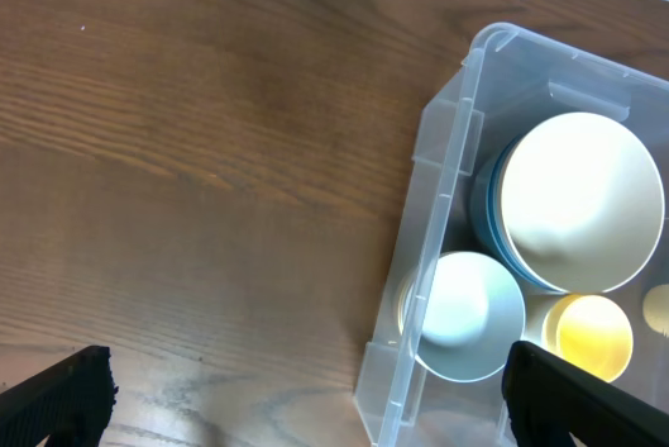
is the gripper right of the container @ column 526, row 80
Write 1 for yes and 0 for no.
0
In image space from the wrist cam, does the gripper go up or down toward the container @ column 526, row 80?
Up
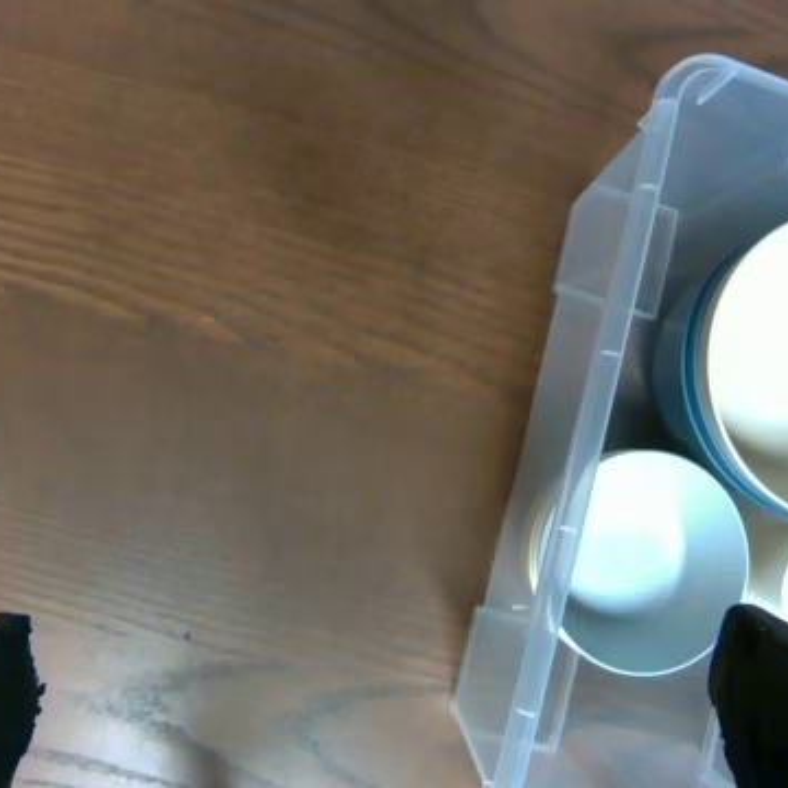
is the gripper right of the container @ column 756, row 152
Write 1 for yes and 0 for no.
0
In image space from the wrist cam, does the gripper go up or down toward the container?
Up
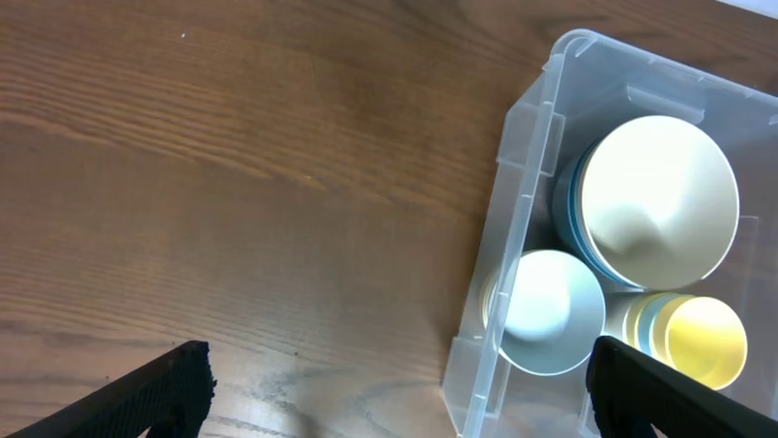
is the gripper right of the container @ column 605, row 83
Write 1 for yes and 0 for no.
0
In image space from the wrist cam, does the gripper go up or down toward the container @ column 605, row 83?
Up
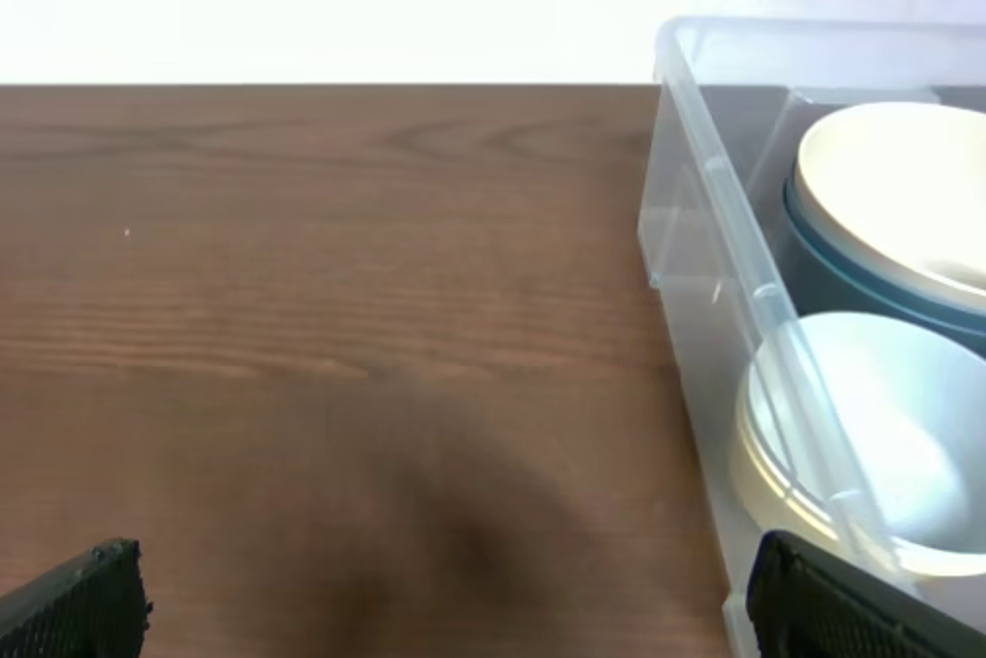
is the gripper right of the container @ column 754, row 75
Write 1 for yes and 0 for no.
0
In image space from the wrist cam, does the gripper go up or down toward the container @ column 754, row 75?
Up
